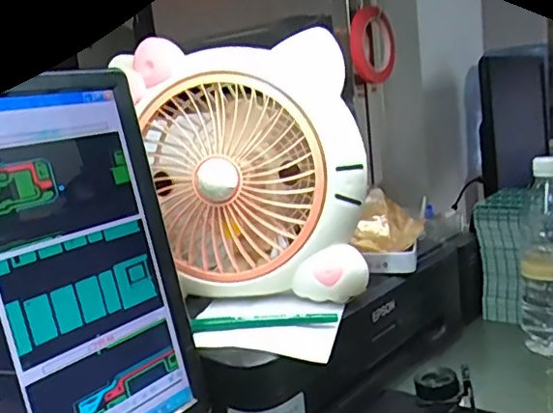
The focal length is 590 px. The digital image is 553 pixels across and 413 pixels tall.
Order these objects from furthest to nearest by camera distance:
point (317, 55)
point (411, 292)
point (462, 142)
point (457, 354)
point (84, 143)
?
point (462, 142), point (457, 354), point (411, 292), point (317, 55), point (84, 143)

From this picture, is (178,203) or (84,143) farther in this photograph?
(178,203)

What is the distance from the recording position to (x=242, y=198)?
545 mm

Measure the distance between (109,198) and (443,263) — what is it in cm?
42.8

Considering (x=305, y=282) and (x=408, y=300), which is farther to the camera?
(x=408, y=300)

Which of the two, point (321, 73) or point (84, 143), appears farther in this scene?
point (321, 73)

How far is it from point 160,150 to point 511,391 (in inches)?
20.23

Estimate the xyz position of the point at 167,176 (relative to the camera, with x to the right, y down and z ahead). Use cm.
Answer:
(-10.7, -3.0, 57.7)

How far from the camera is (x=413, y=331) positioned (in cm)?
70.1

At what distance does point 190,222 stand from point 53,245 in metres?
0.177

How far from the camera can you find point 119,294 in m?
0.437

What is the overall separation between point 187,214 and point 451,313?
13.84 inches

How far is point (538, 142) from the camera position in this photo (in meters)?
1.382

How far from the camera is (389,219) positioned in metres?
0.683

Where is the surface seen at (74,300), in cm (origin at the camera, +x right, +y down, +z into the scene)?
(-14.1, 6.6, 40.9)

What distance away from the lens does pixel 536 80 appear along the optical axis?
4.894 ft

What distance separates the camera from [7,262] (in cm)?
37.5

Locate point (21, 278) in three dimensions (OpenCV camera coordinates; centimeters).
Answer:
(-16.6, 4.7, 38.1)

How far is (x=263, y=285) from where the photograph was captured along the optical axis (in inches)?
22.43

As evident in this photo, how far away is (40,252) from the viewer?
0.394 meters

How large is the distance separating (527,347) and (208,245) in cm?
40.3

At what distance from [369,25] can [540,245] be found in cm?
44.9

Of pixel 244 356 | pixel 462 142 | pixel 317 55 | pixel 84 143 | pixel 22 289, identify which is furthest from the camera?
pixel 462 142
